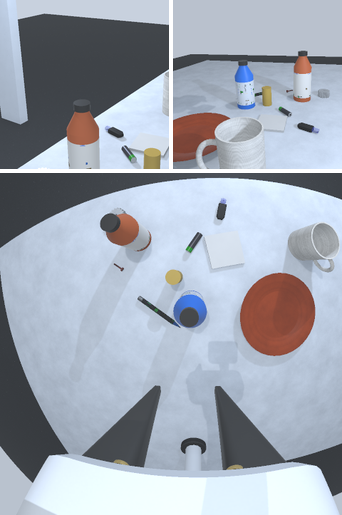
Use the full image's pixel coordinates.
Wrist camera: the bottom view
**Can you tell me how I should move the hand, sideways, vertically and forward or back, to get to the tile?
1. 7cm to the left, then 12cm down, then 34cm forward
2. 7cm to the right, then 12cm up, then 34cm forward
3. 7cm to the left, then 12cm up, then 34cm forward
4. 7cm to the right, then 12cm down, then 34cm forward**
2

**Euclidean distance, fingertips → the marker?
1. 21cm
2. 12cm
3. 34cm**
3

**Would the hand remain short of the cylinder following a 60cm forward move along its axis?
1. No
2. Yes**
1

**to reach the plate do the jaws go right?
1. Yes
2. No**
1

